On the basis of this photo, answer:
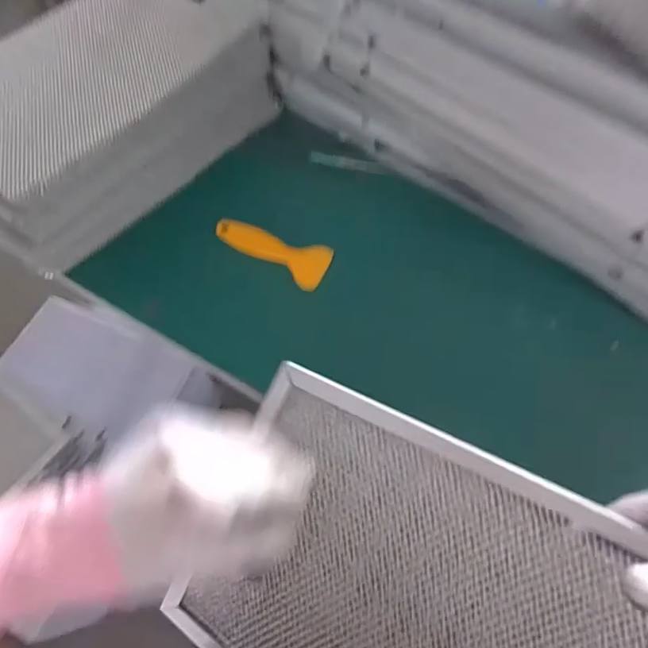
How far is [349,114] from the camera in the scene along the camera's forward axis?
0.544 metres

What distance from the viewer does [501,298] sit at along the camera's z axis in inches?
18.92

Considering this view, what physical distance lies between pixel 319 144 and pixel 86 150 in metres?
0.254

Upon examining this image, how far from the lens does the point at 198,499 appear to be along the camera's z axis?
206 millimetres

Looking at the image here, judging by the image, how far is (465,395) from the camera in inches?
18.95

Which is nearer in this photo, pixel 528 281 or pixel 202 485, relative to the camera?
pixel 202 485

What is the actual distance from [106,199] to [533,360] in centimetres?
48.4

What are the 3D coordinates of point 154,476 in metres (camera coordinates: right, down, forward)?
(-0.078, 0.070, 0.212)

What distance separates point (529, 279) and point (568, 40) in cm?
22.4

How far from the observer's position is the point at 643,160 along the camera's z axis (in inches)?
17.27

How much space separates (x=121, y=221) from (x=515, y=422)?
1.590 feet

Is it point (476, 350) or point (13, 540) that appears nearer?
point (13, 540)

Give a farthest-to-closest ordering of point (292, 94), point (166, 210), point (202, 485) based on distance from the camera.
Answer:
point (292, 94) > point (166, 210) > point (202, 485)

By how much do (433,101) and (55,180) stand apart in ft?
1.272

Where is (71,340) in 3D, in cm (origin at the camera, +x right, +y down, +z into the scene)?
(-50.3, 3.2, 91.8)

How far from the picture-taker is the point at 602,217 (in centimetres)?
46.5

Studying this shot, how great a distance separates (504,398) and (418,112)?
31.9 centimetres

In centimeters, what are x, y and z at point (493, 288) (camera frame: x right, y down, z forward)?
(17.8, -3.7, 48.3)

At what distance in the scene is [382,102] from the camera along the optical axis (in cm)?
51.9

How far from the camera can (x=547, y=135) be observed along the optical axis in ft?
1.513

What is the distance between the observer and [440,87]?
0.486 m

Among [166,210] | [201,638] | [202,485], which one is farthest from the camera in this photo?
[166,210]
